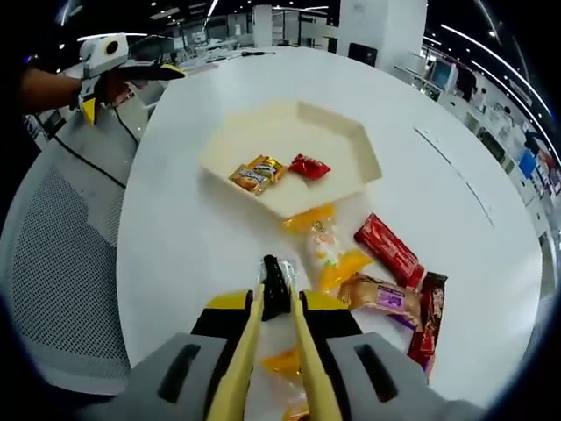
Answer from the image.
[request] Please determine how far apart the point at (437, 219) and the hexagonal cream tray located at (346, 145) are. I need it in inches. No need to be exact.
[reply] ~7 inches
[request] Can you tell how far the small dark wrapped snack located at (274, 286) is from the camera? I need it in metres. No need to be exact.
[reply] ~0.14 metres
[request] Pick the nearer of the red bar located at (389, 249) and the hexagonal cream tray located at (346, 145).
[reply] the red bar
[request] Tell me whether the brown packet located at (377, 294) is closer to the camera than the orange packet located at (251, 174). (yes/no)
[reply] yes
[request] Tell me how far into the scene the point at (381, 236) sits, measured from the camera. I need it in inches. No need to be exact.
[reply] ~6 inches
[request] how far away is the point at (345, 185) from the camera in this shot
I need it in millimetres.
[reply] ~194 millimetres
